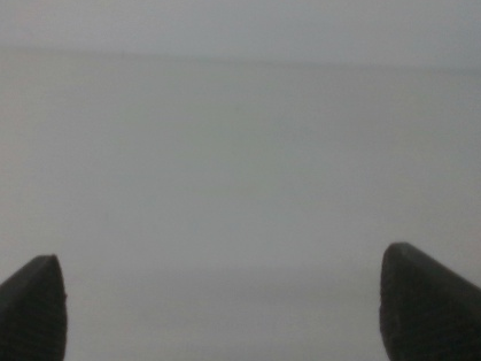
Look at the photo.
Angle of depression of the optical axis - 35 deg
